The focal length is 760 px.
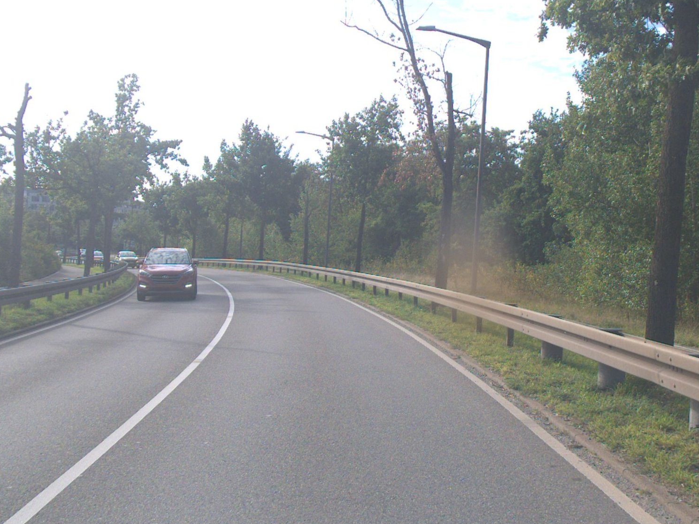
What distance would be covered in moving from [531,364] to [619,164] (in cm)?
1416

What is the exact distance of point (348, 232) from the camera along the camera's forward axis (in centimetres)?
6247

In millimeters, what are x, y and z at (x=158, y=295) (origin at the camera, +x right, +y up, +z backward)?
(-6252, -1041, -25270)

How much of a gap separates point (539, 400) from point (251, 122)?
1965 inches

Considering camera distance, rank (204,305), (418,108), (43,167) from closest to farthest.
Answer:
1. (418,108)
2. (204,305)
3. (43,167)

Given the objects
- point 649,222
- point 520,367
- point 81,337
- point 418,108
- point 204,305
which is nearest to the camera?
point 520,367

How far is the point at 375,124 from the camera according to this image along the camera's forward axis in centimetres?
3213

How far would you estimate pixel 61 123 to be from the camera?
27.7m

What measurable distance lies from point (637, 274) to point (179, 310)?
12.3m

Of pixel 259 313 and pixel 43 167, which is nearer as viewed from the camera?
pixel 259 313

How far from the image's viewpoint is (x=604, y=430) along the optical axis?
19.8ft

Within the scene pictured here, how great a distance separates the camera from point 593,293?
20418 mm

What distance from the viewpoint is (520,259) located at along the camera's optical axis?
144 feet

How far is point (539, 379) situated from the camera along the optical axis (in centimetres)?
855

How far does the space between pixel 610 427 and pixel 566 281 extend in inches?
830

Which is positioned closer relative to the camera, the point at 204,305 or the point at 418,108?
the point at 418,108

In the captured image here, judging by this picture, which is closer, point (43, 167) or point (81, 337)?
point (81, 337)

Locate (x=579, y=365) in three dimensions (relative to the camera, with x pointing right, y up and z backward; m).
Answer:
(2.99, -1.28, -9.72)

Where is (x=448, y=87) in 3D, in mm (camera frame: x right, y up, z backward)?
(2635, 4461, -20113)

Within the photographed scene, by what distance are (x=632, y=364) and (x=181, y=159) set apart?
36.2 meters

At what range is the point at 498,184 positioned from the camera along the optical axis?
53887 millimetres

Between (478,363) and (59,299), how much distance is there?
16200 mm

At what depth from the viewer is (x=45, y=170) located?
28478 millimetres
